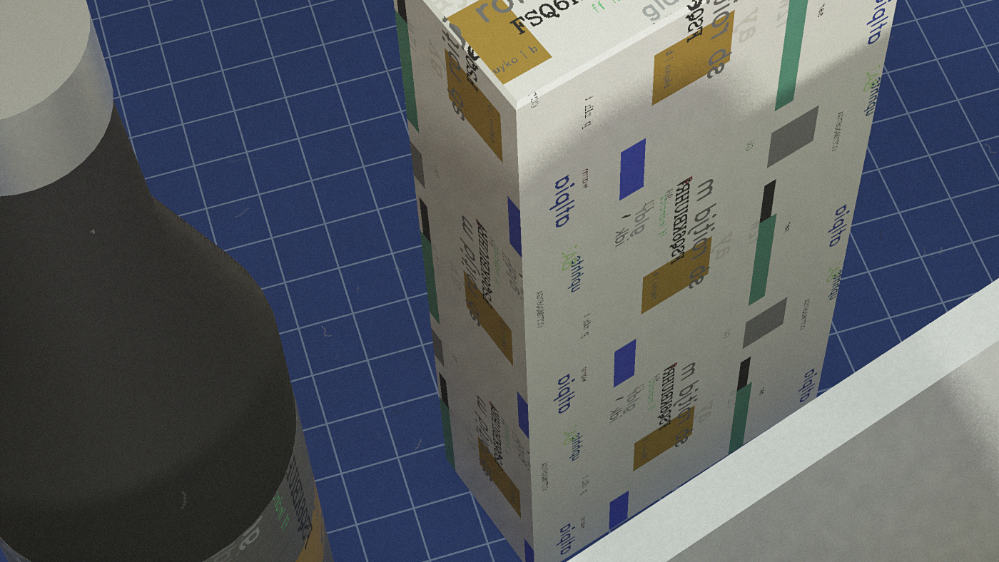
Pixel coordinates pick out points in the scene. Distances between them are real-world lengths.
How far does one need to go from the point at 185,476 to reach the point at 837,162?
14.9cm

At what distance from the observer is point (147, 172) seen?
55.7 cm

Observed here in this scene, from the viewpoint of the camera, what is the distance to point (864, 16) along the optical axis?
0.383 metres

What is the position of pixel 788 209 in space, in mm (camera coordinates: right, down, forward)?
(58, -14, 425)

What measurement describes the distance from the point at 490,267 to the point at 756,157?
5.4 cm

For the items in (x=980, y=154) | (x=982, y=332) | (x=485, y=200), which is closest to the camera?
(x=982, y=332)

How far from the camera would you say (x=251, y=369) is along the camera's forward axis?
0.357 meters

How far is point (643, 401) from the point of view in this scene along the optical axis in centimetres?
45.4

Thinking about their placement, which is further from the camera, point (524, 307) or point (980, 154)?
point (980, 154)

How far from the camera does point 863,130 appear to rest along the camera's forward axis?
0.418m

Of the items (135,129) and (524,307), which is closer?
(524,307)

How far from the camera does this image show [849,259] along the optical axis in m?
0.537

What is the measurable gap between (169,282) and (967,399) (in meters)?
0.128

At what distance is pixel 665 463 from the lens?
48.8 cm

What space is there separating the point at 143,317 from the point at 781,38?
4.77 inches

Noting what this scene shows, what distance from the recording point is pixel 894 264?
0.535 m

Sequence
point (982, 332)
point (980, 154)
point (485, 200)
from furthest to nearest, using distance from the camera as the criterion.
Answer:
point (980, 154) → point (485, 200) → point (982, 332)

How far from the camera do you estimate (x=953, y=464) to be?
1.196ft

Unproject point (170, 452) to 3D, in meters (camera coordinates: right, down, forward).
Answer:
(-0.053, 0.028, 0.347)

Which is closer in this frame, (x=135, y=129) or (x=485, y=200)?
(x=485, y=200)

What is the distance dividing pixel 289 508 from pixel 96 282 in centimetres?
8.5

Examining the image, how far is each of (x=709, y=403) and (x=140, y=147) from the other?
176 millimetres

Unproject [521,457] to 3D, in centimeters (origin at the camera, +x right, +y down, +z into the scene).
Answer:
(0.5, 3.7, 44.7)
